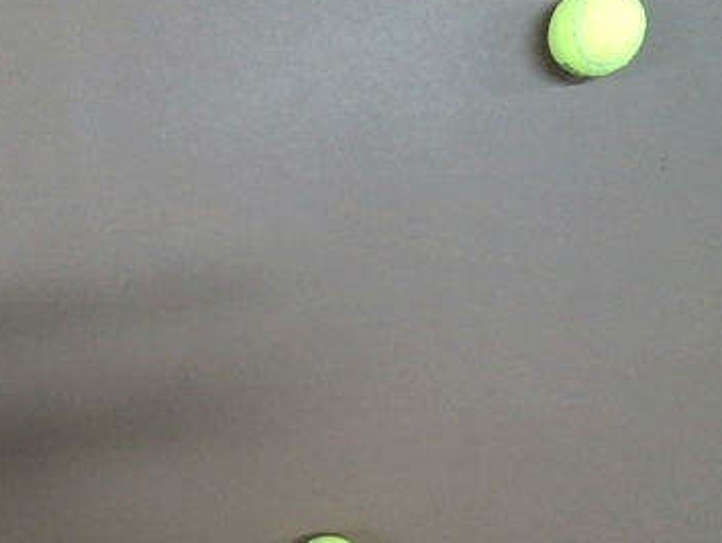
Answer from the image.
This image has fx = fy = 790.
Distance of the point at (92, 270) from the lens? Maybe 63.6 centimetres.
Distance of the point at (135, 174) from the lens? Maybe 62.8 centimetres.
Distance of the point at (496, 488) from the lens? Maybe 70.9 centimetres.
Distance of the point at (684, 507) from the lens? Maybe 73.2 centimetres.
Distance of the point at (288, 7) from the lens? Maybe 62.3 centimetres.
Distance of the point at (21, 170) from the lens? Maybe 61.6 centimetres.
